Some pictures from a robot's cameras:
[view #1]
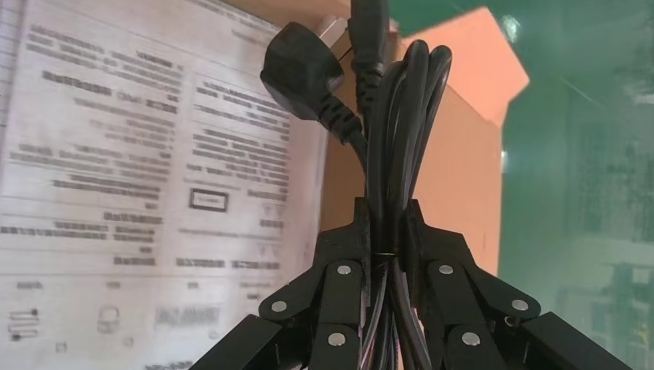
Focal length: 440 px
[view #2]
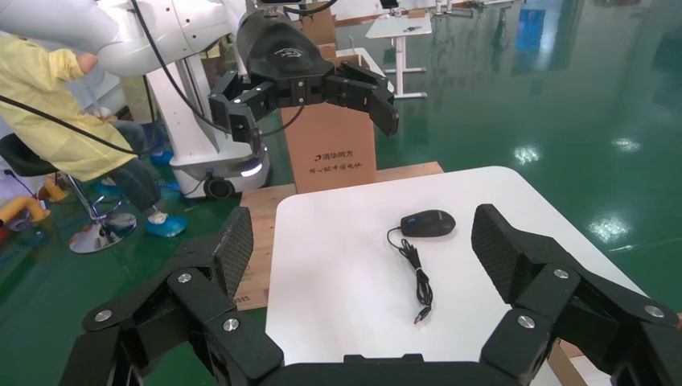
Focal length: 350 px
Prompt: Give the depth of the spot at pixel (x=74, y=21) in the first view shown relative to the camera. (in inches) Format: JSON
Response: {"value_in": 7.5}

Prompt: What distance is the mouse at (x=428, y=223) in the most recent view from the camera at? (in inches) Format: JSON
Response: {"value_in": 26.3}

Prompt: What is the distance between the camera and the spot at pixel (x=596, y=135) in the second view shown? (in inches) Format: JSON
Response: {"value_in": 88.2}

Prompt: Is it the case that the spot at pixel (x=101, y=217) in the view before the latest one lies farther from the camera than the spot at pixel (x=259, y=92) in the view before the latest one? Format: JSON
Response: {"value": false}

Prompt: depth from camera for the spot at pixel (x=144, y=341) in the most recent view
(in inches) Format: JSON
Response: {"value_in": 3.6}

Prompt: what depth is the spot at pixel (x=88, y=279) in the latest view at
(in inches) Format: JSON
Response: {"value_in": 71.8}

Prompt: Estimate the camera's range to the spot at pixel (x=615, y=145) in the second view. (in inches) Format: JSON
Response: {"value_in": 83.6}

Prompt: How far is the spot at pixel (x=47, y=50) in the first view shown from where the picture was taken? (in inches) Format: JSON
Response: {"value_in": 7.2}

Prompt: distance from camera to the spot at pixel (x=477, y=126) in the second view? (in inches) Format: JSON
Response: {"value_in": 96.3}

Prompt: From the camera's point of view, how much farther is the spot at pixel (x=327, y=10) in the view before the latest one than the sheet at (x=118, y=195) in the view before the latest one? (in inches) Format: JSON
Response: {"value_in": 1.8}

